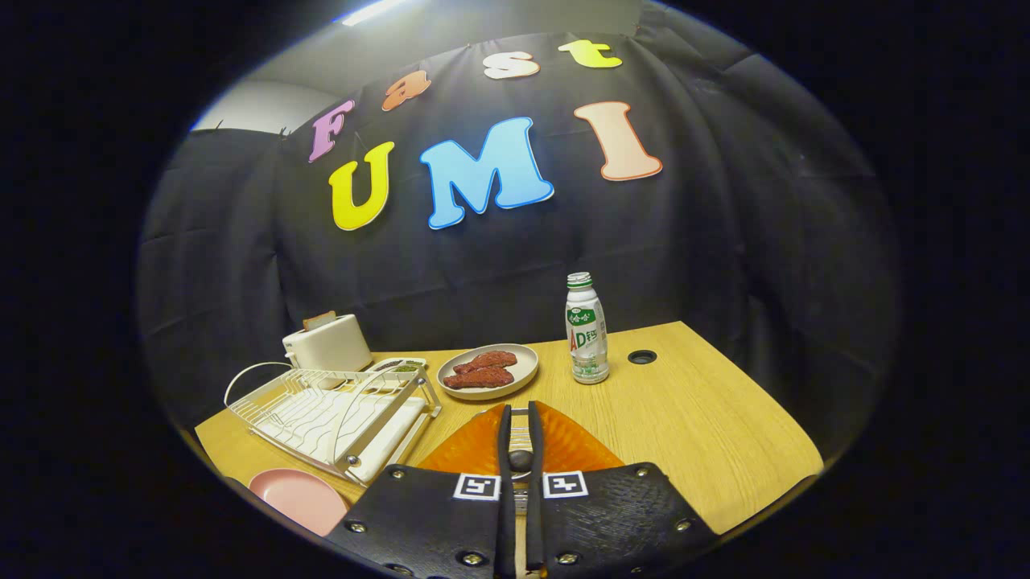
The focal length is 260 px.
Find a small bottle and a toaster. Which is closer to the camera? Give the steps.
Small bottle: at (587, 330), depth ≈ 37.5 cm
Toaster: at (328, 342), depth ≈ 51.2 cm
Compare the depths: 37.5 < 51.2
Answer: small bottle
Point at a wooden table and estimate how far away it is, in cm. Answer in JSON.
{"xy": [708, 434], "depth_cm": 20.4}
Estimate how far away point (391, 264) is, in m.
0.707
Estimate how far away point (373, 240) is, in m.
0.703
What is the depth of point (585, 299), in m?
0.371
